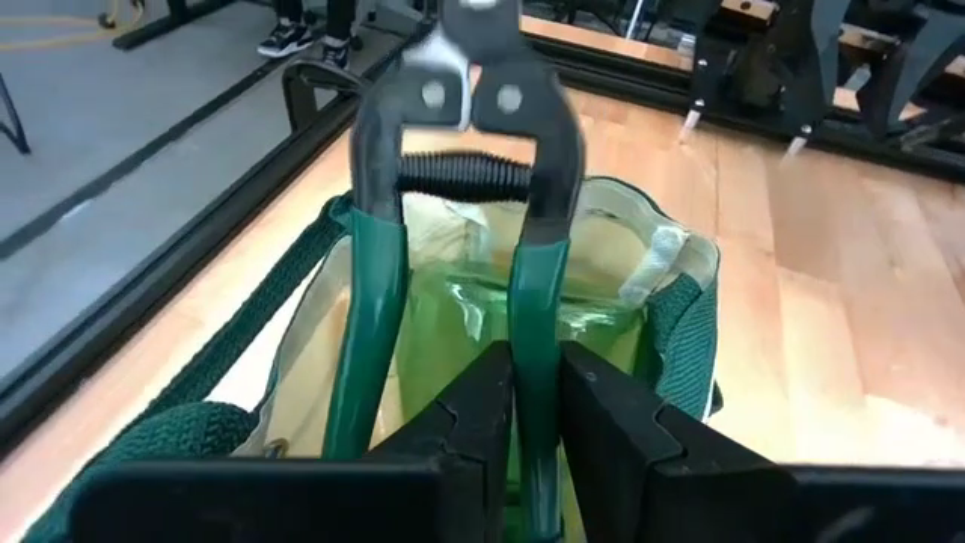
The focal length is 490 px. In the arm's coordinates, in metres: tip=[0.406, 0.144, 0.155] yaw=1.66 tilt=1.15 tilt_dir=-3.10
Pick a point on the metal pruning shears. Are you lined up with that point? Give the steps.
Metal pruning shears: pixel (451, 166)
Going straight down, the gripper lands at: (532, 361)
Gap right in the image ≈ -0.021 m
Gap up in the image ≈ 0.028 m
Image right, in the arm's axes = (cos(yaw), sin(yaw)) = (cos(1.66), sin(1.66)) = (-0.089, 0.996)
Image up, in the arm's axes = (-sin(yaw), cos(yaw)) = (-0.996, -0.089)
Move = gap right × image right + gap up × image up = -0.021 × (-0.089, 0.996) + 0.028 × (-0.996, -0.089) = (-0.026, -0.023) m
Goal = tip + move = (0.406, 0.144) + (-0.026, -0.023) = (0.380, 0.121) m
Distance to move = √((-0.026)² + (-0.023)²) = 0.035 m
Lined up (within 0.02 m)? 0.035 ≥ 0.02, so no
